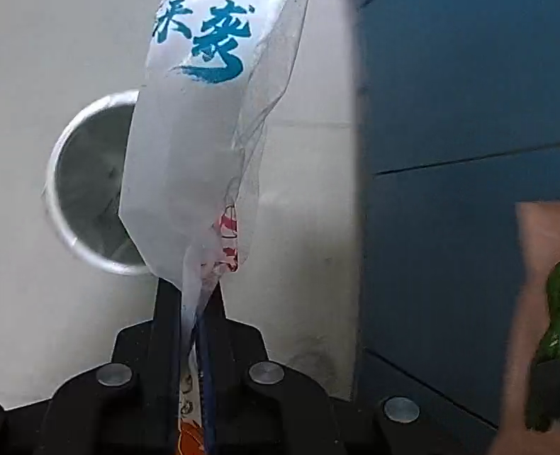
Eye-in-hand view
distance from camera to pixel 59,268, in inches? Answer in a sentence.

I'd estimate 29.9 inches.

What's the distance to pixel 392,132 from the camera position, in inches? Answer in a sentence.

It's 29.1 inches away.

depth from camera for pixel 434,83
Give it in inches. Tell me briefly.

Looks like 23.7 inches.

